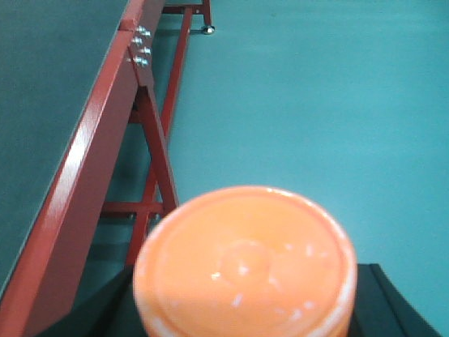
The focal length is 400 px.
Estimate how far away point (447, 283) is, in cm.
126.1
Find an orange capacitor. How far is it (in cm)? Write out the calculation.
Location: (244, 271)
Edges: (133, 287), (356, 287)
Apparent size = 356 − 133 = 223 px
True size ≈ 5.2 cm
Depth = focal length × true size / apparent size = 400 × 5.2 / 223 = 9.3 cm
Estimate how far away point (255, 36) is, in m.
2.275
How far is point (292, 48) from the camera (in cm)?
218.0
